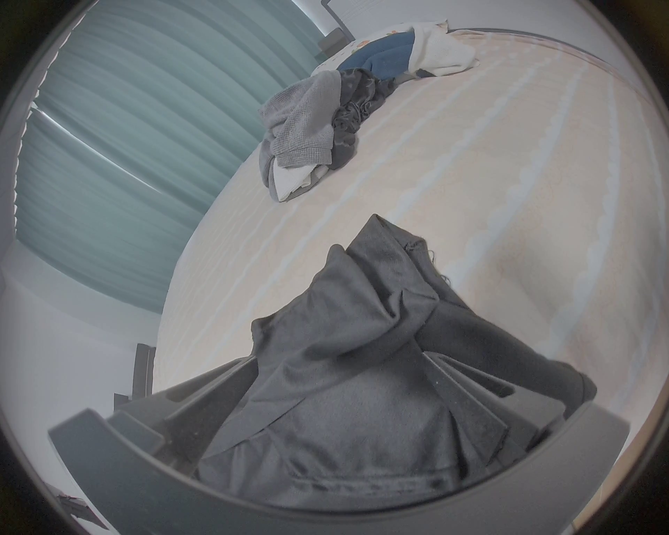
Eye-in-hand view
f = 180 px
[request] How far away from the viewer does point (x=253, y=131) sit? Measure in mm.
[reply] About 1062 mm
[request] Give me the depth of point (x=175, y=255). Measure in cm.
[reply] About 139.2 cm
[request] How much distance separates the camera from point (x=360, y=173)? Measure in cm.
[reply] About 21.6 cm
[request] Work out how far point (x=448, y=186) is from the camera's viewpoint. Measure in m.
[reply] About 0.138 m
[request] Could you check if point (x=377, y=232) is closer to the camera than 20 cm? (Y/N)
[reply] Y
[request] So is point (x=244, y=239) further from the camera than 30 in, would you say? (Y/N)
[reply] N
